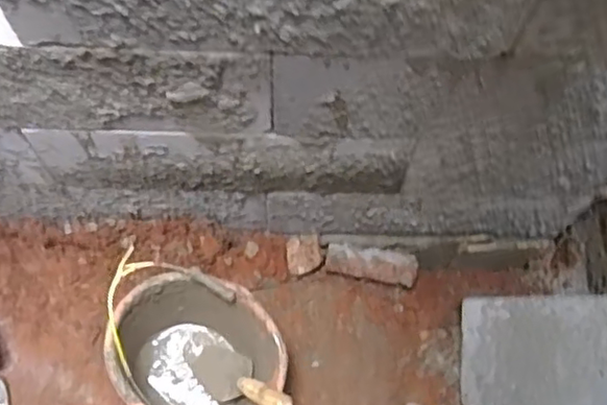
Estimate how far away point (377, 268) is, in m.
1.329
